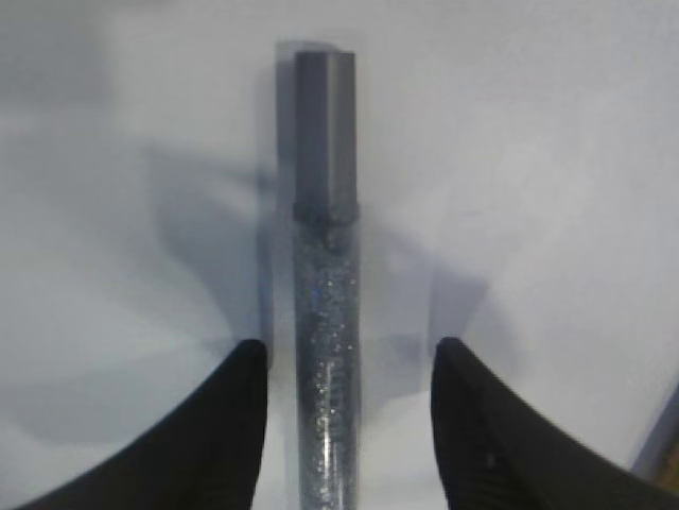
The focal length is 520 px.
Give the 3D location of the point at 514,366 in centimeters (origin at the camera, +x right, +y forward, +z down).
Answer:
(4.2, 12.6, 3.1)

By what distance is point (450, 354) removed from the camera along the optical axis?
108mm

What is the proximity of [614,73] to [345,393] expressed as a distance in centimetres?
8.7

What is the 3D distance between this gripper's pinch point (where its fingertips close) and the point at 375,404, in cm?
1.2

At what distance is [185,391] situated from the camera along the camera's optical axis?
0.124 meters

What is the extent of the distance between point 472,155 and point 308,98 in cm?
3.7

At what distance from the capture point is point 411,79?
104 millimetres

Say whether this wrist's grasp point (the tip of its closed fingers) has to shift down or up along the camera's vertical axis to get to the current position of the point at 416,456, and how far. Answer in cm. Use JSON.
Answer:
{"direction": "down", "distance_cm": 2.3}

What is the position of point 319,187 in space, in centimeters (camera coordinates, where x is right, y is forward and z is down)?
(-0.4, 9.9, -1.0)

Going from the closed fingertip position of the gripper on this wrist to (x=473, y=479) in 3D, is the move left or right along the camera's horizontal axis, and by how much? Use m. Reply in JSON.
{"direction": "right", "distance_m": 0.020}

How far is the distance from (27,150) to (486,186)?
0.094 metres

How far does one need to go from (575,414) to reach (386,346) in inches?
2.04

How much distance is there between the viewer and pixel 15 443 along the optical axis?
126mm

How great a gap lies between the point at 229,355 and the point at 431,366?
4.8 centimetres

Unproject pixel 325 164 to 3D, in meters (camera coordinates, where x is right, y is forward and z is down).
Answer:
(-0.003, 0.098, -0.014)

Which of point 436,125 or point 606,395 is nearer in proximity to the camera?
point 436,125

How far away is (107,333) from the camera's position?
11.8cm

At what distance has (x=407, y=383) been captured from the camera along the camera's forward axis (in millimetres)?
126

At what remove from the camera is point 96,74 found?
101 mm

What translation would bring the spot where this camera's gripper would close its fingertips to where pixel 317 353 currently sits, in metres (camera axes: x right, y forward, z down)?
(-0.007, -0.008, -0.007)

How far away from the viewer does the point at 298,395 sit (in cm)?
11.9

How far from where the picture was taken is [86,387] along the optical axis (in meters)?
0.122

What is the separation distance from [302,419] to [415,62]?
8.2 centimetres

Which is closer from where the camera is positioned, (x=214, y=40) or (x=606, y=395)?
(x=214, y=40)
